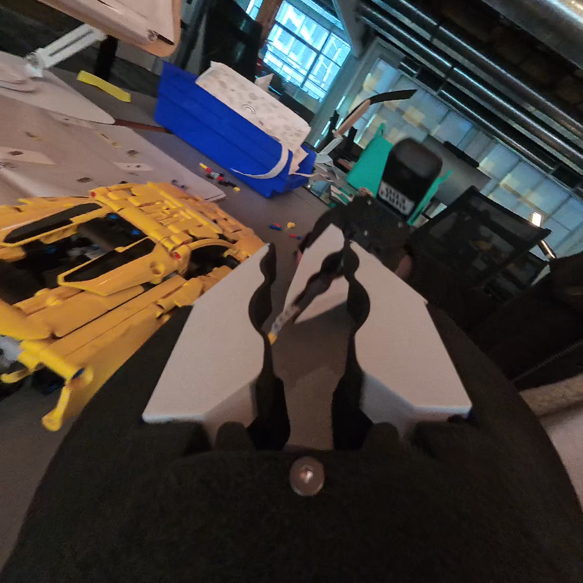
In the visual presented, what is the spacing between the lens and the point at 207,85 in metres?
0.572

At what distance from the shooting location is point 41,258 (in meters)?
0.162

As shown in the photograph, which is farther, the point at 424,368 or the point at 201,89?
the point at 201,89

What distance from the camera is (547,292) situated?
0.966 feet

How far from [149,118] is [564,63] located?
5.624m

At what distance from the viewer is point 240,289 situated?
10.2 cm

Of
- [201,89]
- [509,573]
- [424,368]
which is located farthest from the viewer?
[201,89]

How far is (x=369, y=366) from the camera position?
74 mm

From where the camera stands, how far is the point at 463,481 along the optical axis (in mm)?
49

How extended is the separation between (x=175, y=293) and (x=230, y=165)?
1.458ft

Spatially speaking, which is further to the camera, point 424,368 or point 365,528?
point 424,368

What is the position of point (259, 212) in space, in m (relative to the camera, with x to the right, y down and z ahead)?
(-0.052, -0.135, 0.490)

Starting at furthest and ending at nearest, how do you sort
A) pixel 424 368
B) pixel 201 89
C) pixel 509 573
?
pixel 201 89 > pixel 424 368 > pixel 509 573

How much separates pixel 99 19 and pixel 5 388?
0.396 meters

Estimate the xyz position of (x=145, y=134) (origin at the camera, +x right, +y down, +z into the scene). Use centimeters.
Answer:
(-23.8, -26.1, 48.4)

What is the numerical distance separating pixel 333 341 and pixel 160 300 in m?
0.196

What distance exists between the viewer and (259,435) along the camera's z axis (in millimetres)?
198

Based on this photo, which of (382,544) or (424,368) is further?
(424,368)

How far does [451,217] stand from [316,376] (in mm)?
1339

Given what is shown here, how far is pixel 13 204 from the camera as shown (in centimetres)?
21.5

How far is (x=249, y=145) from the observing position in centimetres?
52.1

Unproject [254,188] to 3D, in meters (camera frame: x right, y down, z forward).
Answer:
(-0.068, -0.202, 0.559)
